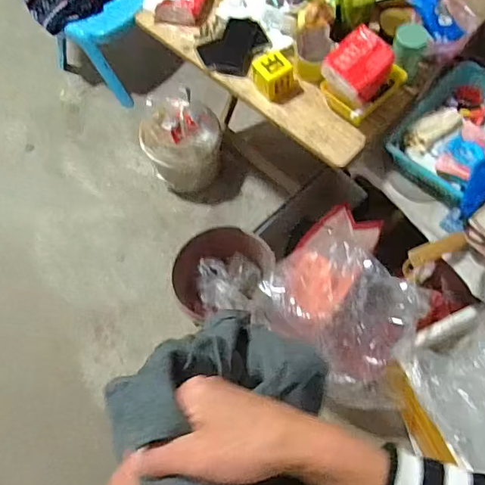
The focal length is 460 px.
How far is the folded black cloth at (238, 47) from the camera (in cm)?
107.6
